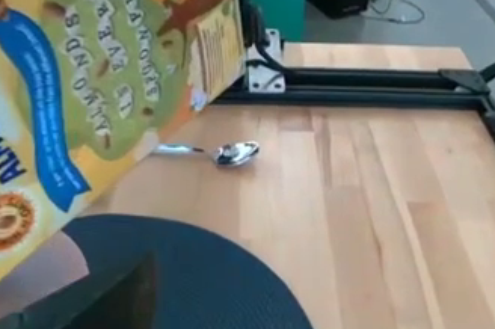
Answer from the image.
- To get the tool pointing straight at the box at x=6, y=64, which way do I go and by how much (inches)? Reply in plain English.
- 6.3 in to the left and 1.0 in up to line up with the box.
